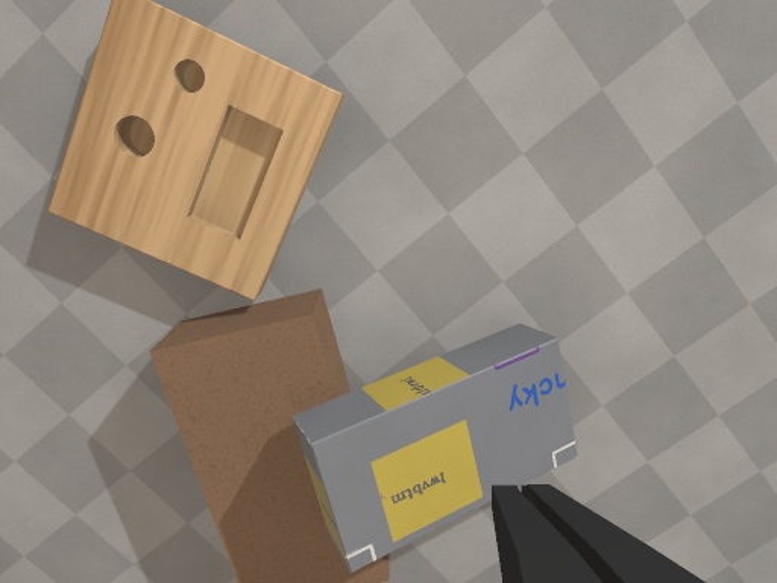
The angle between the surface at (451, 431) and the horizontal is 23 deg.
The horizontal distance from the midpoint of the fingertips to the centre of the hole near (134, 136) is 13.3 cm.
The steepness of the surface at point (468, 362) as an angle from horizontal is 90 deg.
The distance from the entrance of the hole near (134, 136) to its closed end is 1.2 cm.
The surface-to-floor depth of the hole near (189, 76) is 1.0 cm.
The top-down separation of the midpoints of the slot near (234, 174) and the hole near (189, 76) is 3.2 cm.
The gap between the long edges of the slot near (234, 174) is 1.9 cm.
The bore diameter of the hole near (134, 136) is 1.3 cm.
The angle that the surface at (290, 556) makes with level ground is 0 deg.
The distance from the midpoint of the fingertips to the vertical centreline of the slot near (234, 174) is 10.1 cm.
